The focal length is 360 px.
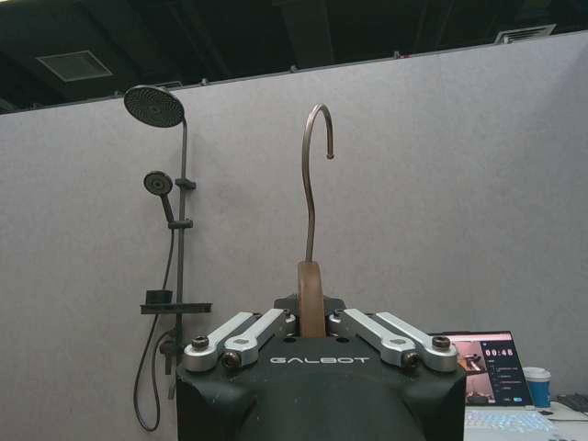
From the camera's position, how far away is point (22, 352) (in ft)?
5.53

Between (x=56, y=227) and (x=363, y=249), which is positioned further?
(x=56, y=227)

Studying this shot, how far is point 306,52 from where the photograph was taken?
149.79 inches

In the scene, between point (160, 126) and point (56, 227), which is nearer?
point (160, 126)

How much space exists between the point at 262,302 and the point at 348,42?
3.75 m

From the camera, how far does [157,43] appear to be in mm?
3858

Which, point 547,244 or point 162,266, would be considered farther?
point 162,266

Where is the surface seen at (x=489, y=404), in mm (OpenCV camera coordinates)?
(620, 565, 1096)

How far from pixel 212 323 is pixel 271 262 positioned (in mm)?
368

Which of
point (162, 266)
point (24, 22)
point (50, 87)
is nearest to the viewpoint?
point (162, 266)

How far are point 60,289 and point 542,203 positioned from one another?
7.109ft

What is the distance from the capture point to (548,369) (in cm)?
129.7

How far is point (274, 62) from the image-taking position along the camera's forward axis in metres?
4.63

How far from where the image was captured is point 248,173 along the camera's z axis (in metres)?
1.67

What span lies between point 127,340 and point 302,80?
1440 millimetres

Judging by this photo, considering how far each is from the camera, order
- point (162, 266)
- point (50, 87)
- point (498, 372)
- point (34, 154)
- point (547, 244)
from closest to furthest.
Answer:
point (498, 372)
point (547, 244)
point (162, 266)
point (34, 154)
point (50, 87)

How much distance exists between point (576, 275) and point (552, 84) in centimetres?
80.0

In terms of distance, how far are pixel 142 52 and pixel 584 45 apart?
12.618ft

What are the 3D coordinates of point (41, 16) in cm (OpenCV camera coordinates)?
(-230.8, -192.2, 335.3)

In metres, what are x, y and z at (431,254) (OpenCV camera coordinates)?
(0.578, 0.133, 1.450)

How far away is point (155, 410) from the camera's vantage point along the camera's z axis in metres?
1.52

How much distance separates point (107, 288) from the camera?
167.4 cm

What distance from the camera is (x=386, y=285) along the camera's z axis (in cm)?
145.7
